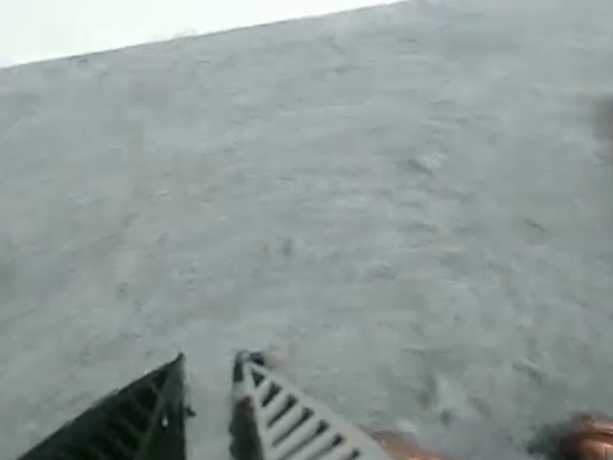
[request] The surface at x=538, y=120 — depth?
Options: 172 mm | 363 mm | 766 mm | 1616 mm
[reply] 363 mm
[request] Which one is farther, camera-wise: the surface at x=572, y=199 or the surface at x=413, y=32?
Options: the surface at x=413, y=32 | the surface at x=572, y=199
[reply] the surface at x=413, y=32
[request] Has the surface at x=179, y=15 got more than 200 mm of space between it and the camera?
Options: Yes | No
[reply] Yes
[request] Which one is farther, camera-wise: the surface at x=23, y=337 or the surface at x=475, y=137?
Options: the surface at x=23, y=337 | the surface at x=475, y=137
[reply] the surface at x=475, y=137
